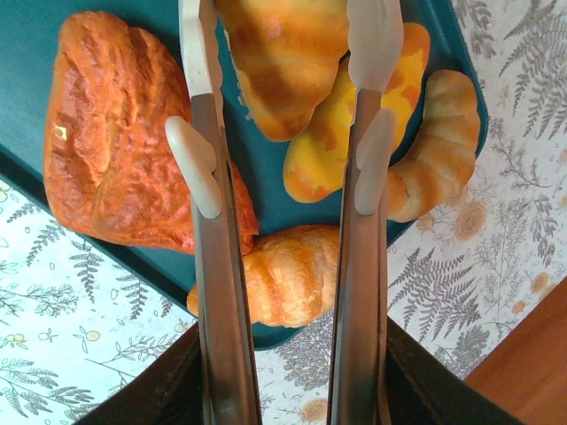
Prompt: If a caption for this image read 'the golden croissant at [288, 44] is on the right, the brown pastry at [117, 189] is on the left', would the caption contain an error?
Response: No

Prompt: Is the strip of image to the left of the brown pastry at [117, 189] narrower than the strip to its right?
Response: Yes

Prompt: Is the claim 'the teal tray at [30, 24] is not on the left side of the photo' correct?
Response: No

